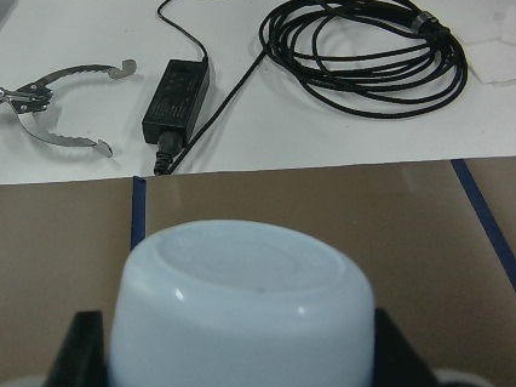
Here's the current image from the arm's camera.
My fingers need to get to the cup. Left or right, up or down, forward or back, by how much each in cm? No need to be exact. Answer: right: 0 cm, up: 2 cm and back: 4 cm
